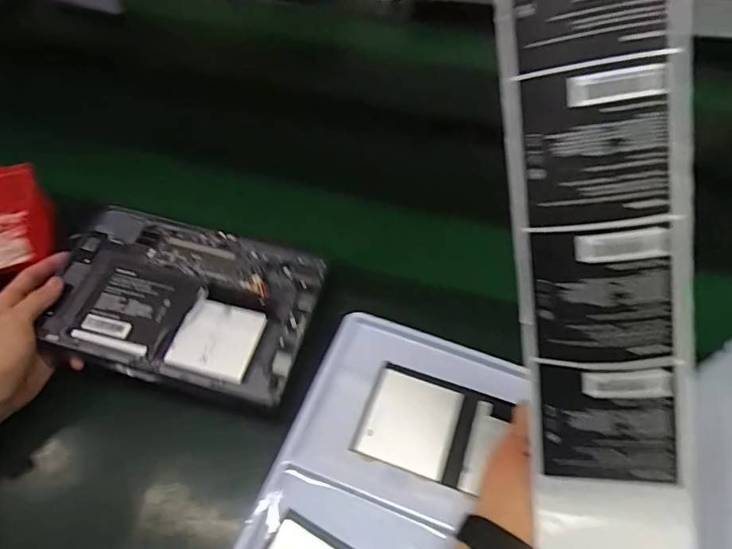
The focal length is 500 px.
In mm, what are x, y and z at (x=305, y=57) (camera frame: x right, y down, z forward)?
(-128, -457, 1060)

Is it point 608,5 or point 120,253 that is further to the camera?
point 120,253

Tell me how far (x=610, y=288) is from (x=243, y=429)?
13.51 inches

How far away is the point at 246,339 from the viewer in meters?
0.483

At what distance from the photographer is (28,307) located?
47.1 centimetres

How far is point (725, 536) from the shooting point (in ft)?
1.163

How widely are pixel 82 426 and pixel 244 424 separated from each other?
151 mm

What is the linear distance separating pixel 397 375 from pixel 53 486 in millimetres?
328

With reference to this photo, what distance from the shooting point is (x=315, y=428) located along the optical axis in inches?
17.72

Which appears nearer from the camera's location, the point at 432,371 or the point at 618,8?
the point at 618,8

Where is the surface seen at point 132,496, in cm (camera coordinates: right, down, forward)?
(-21.1, 20.1, 45.5)

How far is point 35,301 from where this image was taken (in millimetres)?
475

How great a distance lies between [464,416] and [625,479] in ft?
0.525

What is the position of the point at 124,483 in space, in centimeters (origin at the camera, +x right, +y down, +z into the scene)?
(-22.1, 19.2, 46.0)

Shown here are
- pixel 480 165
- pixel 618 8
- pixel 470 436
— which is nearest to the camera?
pixel 618 8

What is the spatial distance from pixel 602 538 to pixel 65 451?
452 mm

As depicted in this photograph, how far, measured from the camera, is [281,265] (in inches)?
21.08

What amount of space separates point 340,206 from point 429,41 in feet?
1.420

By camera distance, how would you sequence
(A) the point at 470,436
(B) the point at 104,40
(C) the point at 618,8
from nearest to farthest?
1. (C) the point at 618,8
2. (A) the point at 470,436
3. (B) the point at 104,40

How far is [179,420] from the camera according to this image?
47.3 centimetres

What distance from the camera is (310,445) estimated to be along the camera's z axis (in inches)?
17.33

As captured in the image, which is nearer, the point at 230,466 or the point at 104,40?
the point at 230,466

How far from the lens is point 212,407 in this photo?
47.4 cm
